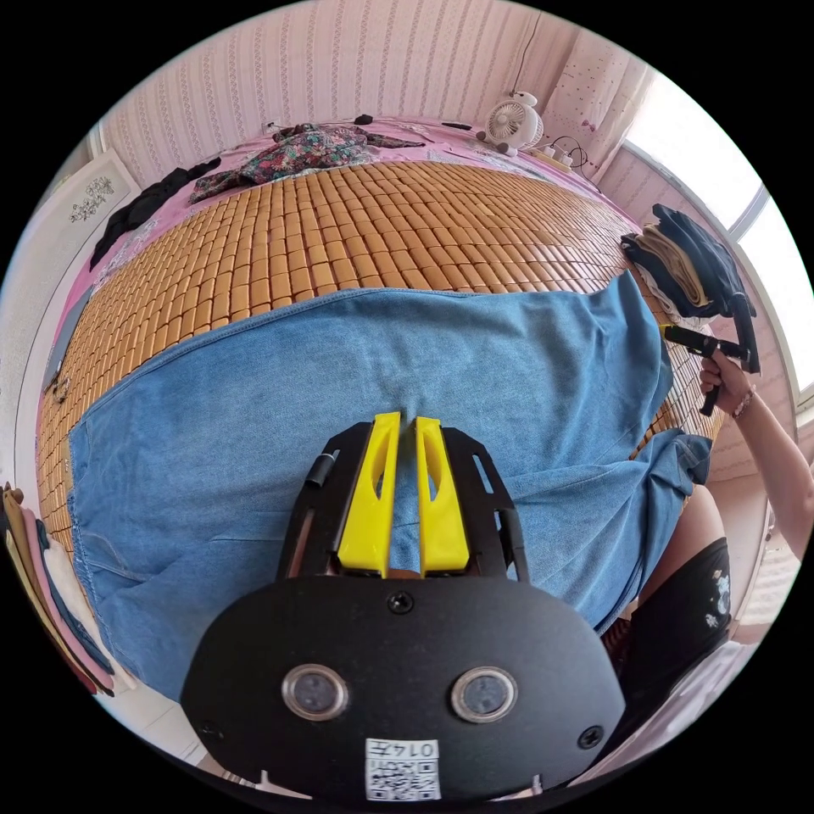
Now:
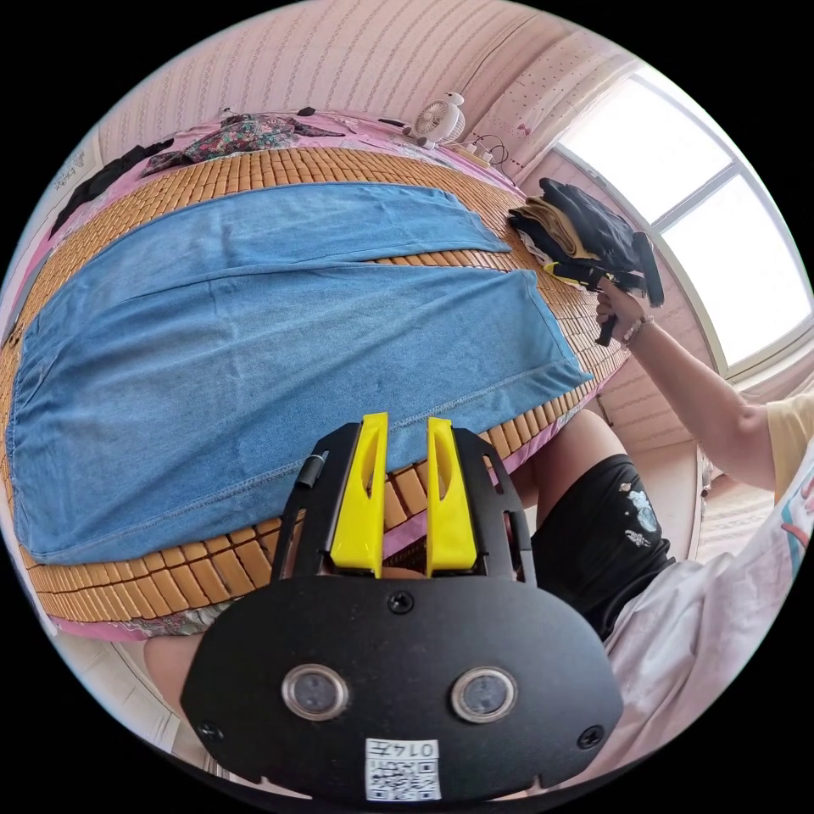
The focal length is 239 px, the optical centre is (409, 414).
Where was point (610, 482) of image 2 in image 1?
[708, 569]
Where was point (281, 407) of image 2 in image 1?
hidden
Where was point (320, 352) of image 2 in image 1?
[526, 512]
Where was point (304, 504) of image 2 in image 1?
on the gripper
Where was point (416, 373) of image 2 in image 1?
[603, 513]
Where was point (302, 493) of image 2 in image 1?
on the gripper
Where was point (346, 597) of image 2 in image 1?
on the gripper
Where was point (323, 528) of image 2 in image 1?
on the gripper
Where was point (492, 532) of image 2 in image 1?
on the gripper
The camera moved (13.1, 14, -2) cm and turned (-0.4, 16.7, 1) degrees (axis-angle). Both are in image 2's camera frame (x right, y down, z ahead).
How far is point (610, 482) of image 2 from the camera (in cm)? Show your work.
In image 1: (708, 569)
Lens distortion: too large to triangulate
Depth ≈ 29.0 cm
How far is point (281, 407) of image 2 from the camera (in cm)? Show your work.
In image 1: hidden, so can't triangulate
Depth ≈ 19.2 cm
